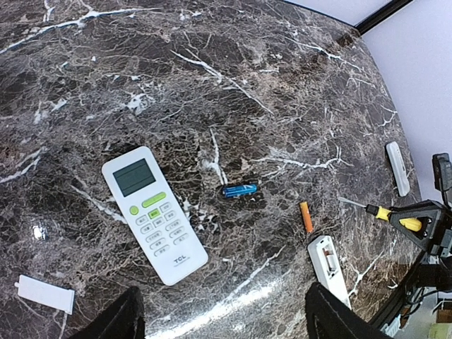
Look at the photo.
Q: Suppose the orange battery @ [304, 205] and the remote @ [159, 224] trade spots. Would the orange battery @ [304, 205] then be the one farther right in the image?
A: No.
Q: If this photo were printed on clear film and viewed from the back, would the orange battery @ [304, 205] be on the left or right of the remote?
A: Left.
